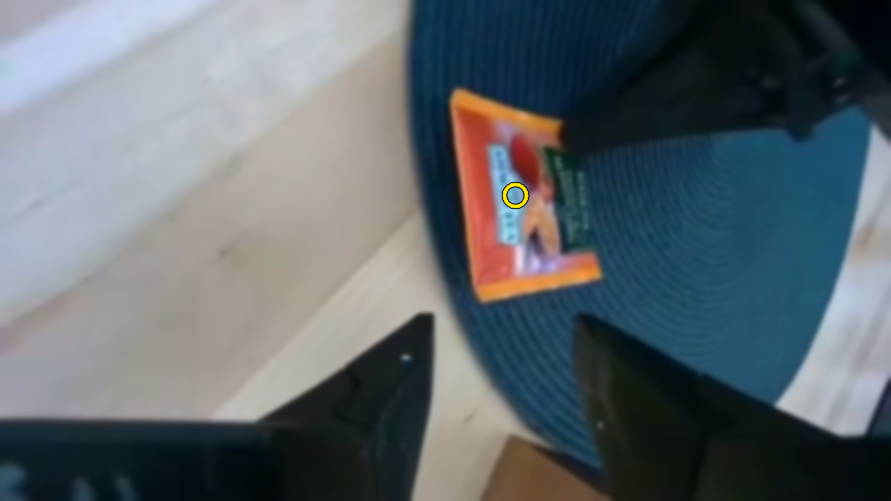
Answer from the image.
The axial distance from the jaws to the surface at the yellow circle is 7 centimeters.
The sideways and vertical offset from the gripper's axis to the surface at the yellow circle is 1 centimeter right and 2 centimeters up.
